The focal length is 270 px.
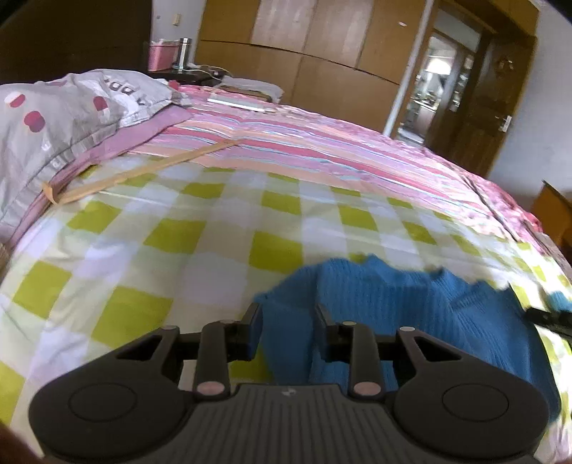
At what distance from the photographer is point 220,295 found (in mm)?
217

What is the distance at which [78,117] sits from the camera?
0.945 feet

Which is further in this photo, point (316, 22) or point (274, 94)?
point (316, 22)

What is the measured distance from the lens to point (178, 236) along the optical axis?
263mm

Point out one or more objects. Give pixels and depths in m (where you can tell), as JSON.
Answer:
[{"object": "pink striped cover", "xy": [322, 150], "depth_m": 0.632}, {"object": "wooden wardrobe", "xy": [322, 61], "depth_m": 1.698}, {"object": "green-and-white checked sheet", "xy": [179, 250], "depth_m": 0.247}, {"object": "small blue knit sweater", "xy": [411, 303], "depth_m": 0.192}, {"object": "grey spotted pillow", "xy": [64, 118]}]

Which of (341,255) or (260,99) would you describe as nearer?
(341,255)

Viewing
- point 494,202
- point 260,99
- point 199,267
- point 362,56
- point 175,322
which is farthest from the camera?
point 362,56

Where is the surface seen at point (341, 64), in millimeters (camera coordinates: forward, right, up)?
(1707, 413, 1438)

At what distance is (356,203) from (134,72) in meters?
0.646

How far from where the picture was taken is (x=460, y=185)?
76.6 centimetres

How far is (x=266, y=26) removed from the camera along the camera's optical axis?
1.518 meters

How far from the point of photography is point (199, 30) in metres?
1.515

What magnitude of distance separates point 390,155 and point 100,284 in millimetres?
814

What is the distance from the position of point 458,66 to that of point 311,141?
13.619 feet

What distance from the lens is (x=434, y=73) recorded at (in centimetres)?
331.4

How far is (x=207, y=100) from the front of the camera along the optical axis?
31.86 inches

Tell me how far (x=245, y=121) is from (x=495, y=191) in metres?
1.210

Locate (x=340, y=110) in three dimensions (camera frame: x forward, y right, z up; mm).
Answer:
(1958, 423, 1124)
